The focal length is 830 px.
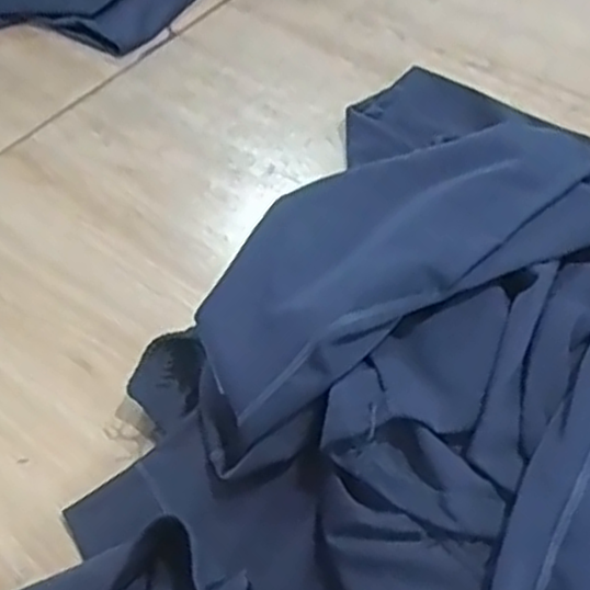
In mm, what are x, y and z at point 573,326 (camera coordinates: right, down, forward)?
(161, 18, 487)

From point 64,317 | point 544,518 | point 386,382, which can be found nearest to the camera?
point 544,518

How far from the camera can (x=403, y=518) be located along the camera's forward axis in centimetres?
46.2

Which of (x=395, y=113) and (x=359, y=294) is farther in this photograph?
(x=395, y=113)

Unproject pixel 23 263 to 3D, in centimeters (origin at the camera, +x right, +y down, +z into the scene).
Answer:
(-22.4, -2.6, 67.6)

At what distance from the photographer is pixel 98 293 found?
0.66 meters

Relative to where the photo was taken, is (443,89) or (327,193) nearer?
(327,193)

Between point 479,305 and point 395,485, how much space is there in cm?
12.3

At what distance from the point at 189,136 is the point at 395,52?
0.770 feet

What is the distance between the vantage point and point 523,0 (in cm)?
89.4

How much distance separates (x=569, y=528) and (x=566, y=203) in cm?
19.7

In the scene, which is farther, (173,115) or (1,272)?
(173,115)

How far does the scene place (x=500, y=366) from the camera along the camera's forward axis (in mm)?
481

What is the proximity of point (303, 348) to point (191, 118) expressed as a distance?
386 millimetres

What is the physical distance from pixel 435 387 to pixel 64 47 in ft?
1.94

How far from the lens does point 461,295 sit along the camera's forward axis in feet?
1.66

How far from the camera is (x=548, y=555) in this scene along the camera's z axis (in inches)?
16.85

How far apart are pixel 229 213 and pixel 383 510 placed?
342 mm

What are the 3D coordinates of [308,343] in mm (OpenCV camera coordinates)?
(8, 29, 491)

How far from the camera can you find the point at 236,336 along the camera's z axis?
0.53 metres

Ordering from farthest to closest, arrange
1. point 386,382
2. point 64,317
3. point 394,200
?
point 64,317, point 394,200, point 386,382

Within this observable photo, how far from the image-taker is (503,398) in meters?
0.47

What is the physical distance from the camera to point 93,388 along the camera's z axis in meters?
0.59
